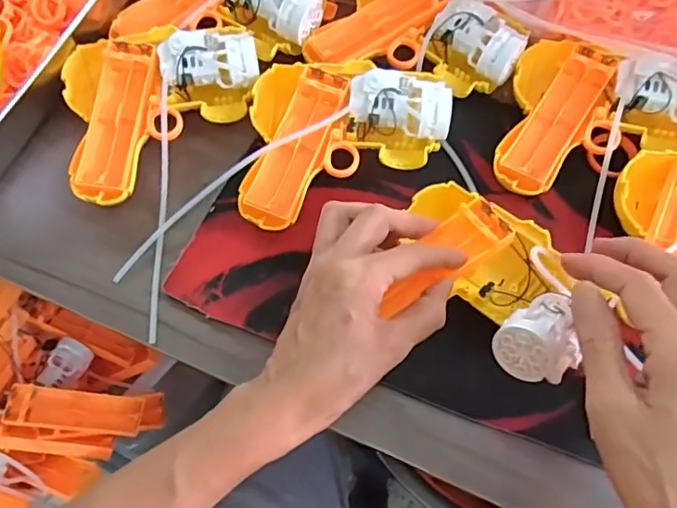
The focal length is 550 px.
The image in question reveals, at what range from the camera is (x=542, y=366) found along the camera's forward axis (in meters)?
0.297

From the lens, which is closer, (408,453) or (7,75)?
(408,453)

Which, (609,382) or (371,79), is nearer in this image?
(609,382)

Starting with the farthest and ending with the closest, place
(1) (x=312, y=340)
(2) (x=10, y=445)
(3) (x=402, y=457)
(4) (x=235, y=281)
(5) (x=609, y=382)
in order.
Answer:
(2) (x=10, y=445)
(4) (x=235, y=281)
(3) (x=402, y=457)
(1) (x=312, y=340)
(5) (x=609, y=382)

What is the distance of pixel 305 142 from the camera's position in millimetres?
376

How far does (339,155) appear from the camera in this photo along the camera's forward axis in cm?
37.5

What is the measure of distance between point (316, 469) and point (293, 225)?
24.4 centimetres

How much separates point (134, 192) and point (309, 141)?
0.410 ft

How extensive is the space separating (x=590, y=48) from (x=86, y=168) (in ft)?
1.185

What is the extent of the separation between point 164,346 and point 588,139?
1.028 feet

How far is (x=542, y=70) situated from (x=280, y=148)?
0.210m

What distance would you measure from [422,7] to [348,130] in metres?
0.123

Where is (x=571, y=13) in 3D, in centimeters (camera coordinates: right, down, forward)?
(17.4, -18.0, 41.4)

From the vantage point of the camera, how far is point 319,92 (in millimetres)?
385

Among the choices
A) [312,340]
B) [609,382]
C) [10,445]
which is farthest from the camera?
[10,445]

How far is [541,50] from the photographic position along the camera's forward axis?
415mm

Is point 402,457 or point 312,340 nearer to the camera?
point 312,340

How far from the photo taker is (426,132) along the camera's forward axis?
14.55 inches

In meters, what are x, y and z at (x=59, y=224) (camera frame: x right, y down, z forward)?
(-0.195, -0.020, 0.387)

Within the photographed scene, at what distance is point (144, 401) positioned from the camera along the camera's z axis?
51.0 cm

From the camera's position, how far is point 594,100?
15.13 inches

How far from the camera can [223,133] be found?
16.12 inches

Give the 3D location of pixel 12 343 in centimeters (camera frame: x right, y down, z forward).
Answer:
(-30.0, 8.2, 50.9)
